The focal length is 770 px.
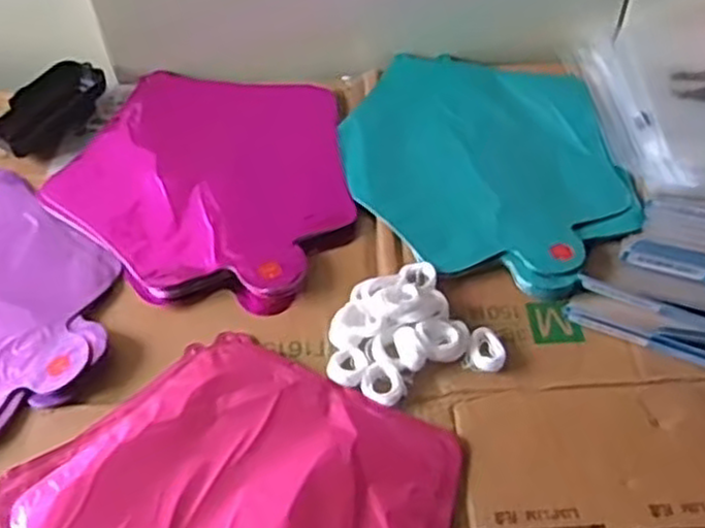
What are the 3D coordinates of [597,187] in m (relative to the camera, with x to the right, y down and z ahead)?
(0.189, -0.059, 0.598)

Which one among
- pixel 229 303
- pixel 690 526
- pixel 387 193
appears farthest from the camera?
pixel 387 193

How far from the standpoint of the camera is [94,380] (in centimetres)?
50.4

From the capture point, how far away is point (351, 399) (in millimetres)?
482

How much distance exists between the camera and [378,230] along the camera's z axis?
22.79 inches

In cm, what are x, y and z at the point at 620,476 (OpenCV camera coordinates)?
(15.9, 12.6, 46.1)

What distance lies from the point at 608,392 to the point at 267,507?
0.733 feet

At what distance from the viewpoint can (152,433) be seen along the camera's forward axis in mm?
473

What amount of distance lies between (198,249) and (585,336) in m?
0.277

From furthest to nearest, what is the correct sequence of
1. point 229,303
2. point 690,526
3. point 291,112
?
1. point 291,112
2. point 229,303
3. point 690,526

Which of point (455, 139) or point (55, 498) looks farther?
point (455, 139)

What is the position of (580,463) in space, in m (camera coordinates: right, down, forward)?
(0.136, 0.119, 0.466)

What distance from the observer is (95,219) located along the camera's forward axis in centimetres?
59.0

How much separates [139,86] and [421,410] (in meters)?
0.406

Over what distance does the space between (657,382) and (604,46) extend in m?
0.344

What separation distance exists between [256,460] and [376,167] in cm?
25.9

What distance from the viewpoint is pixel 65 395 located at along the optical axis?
0.494 metres

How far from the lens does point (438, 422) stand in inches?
18.99

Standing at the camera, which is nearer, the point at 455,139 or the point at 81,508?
the point at 81,508

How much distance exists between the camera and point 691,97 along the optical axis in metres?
0.626

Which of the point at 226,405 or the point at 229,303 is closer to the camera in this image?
the point at 226,405

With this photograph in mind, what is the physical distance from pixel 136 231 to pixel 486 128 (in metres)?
0.295

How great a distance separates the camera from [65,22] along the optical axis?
26.83 inches
